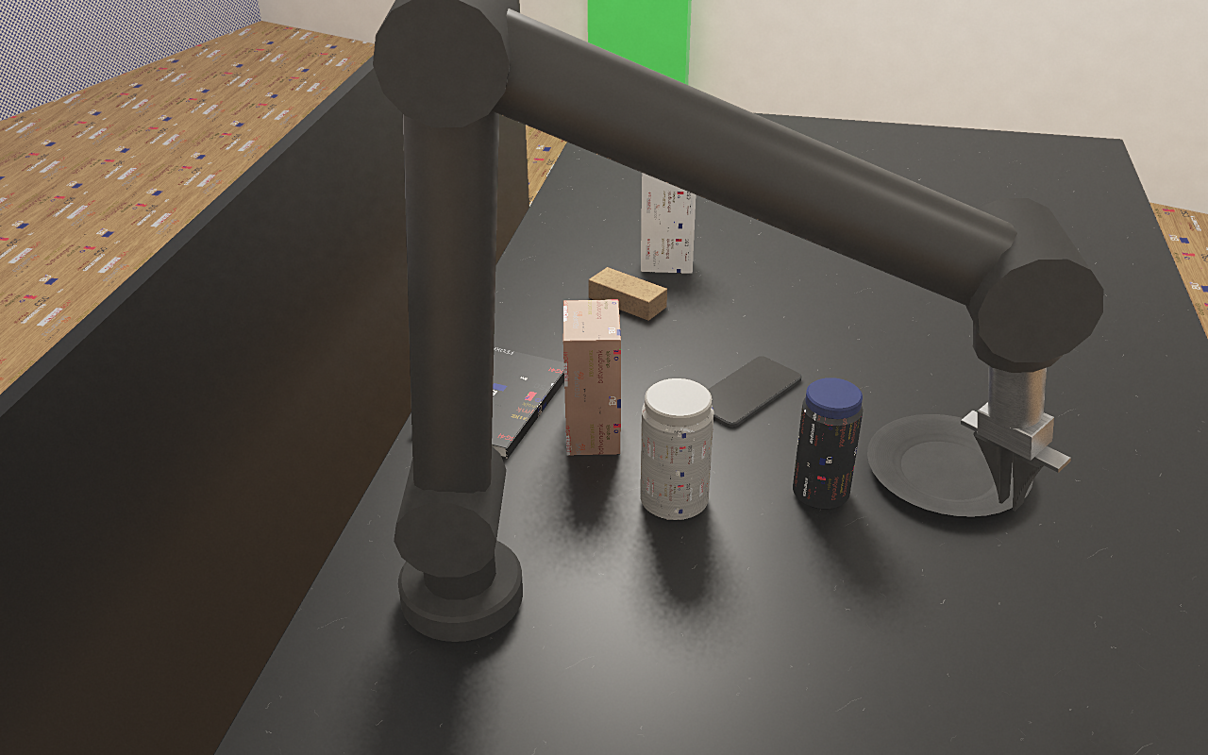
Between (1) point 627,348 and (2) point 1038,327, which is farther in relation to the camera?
(1) point 627,348

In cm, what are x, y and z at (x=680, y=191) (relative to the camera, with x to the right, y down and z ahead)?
(11.3, -27.5, 165.6)

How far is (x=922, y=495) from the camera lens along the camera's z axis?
1.292 m

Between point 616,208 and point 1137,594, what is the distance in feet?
3.452

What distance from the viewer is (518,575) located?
3.801ft

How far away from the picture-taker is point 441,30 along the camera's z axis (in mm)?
783

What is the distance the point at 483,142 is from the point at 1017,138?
5.220 ft

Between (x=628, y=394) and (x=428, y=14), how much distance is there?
76.6 centimetres

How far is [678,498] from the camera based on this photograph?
1.250 m

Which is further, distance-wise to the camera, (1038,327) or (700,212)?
(700,212)

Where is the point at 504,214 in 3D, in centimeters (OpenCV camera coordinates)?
(-20.5, -33.5, 231.1)

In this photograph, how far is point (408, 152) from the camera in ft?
2.856

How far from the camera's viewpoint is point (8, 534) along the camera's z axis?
3.063 feet

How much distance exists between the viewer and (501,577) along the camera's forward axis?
1.155 m

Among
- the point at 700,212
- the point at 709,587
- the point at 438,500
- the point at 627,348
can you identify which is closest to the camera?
the point at 438,500

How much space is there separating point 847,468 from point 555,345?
1.596 ft

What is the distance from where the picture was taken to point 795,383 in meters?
1.485
